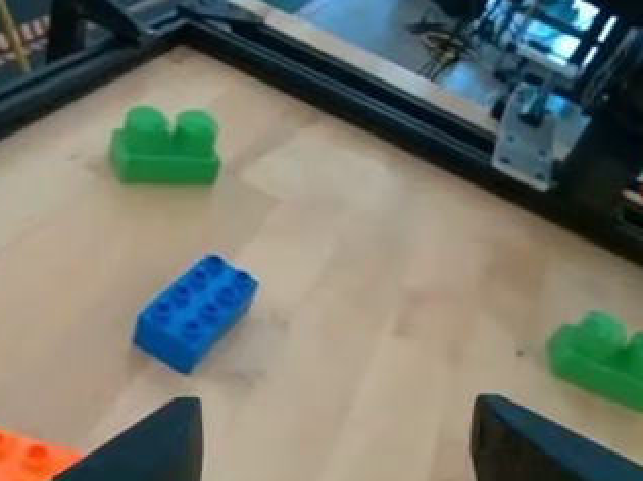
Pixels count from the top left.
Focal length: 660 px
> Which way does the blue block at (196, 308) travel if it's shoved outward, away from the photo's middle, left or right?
Left.
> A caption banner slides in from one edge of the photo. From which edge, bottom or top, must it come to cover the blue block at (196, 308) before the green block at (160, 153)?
Bottom.
